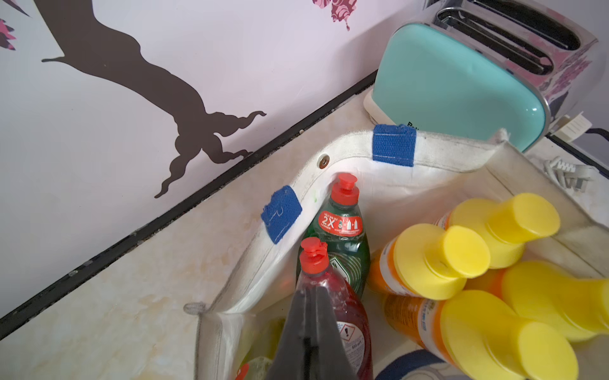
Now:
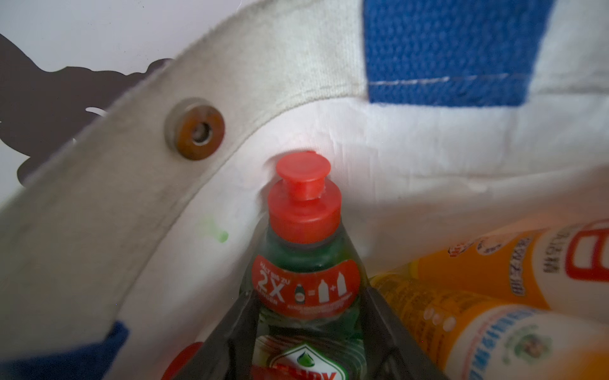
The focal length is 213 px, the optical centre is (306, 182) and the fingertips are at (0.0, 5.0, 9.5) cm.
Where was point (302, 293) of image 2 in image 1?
[341, 224]
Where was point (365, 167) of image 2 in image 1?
[370, 181]
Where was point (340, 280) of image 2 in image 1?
[355, 222]
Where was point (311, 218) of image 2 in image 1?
[348, 195]
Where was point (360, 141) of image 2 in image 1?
[368, 171]
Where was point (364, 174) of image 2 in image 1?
[369, 183]
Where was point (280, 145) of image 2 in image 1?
[338, 169]
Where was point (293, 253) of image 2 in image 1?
[339, 208]
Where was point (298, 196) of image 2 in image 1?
[344, 187]
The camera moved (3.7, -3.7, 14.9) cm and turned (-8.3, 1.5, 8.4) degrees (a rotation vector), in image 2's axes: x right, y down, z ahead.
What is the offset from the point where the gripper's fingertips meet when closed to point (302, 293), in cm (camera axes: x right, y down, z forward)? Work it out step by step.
Same point in image 1: (341, 224)
Lens distortion: small
Without the rotation = (341, 224) rotated by (8.3, -1.5, -8.4) degrees = (338, 188)
Parallax in y = 188 − 293 = -105 px
Pixels from centre = 188 − 182 = 6 px
Depth = (focal length × move down − pixels from centre × move ahead) / parallax = (213 × (-3.7) − 6 × 14.9) / (-105) = (-788.1 − 89.4) / (-105) = -877.5 / (-105) = 8.4 cm
Right of the camera ≈ -0.1 cm
Down from the camera ≈ 4.1 cm
Offset = (right, down, depth) − fingertips = (-0.1, 4.1, 8.4) − (0.0, 5.0, 9.5) = (-0.1, -0.9, -1.1) cm
Between the fingers? maybe
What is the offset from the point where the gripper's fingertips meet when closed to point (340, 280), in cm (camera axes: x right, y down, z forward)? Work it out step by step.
Same point in image 1: (355, 222)
Lens distortion: small
Without the rotation = (355, 222) rotated by (8.3, -1.5, -8.4) degrees = (351, 184)
Parallax in y = 184 − 280 = -96 px
Pixels from centre = 184 − 182 = 2 px
Depth = (focal length × move down − pixels from centre × move ahead) / parallax = (213 × (-3.7) − 2 × 14.9) / (-96) = (-788.1 − 29.8) / (-96) = -817.9 / (-96) = 8.5 cm
Right of the camera ≈ 1.4 cm
Down from the camera ≈ 3.7 cm
Offset = (right, down, depth) − fingertips = (1.4, 3.7, 8.5) − (0.0, 5.0, 9.5) = (1.4, -1.3, -1.0) cm
Between the fingers? maybe
